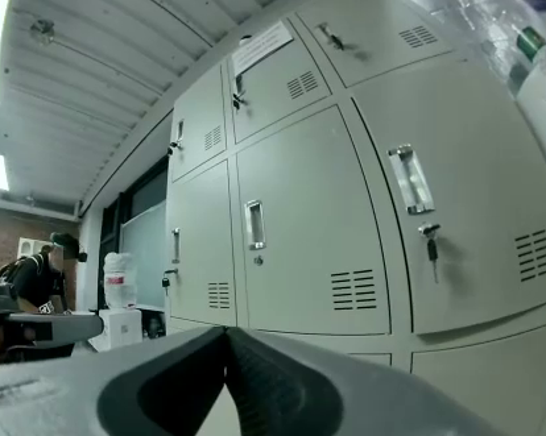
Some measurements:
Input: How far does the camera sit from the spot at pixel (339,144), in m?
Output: That's 0.368 m.
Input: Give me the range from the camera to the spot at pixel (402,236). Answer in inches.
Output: Looks like 11.4 in.
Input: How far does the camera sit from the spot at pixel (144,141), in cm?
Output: 191.7 cm.
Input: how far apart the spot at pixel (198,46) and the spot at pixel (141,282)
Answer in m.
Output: Best guess: 2.586 m.
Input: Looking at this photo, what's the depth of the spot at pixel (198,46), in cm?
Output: About 134.5 cm from the camera.
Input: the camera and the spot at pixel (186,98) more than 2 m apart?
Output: No
